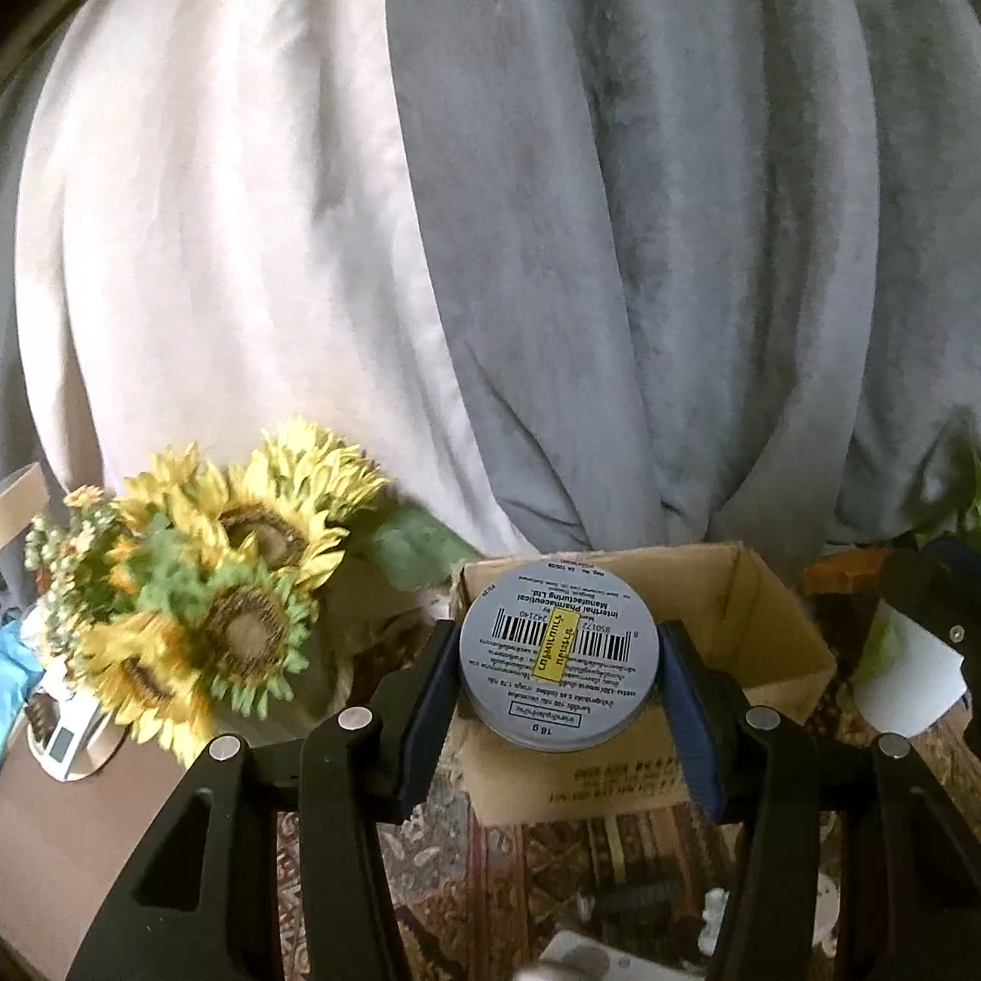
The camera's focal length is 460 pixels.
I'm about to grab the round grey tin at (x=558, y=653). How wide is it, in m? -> roughly 0.043 meters
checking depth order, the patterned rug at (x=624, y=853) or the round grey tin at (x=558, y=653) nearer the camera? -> It's the round grey tin.
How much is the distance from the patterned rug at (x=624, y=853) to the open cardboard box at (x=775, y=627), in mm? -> Roughly 198 millimeters.
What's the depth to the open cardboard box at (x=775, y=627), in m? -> The open cardboard box at (x=775, y=627) sits about 0.304 meters away.
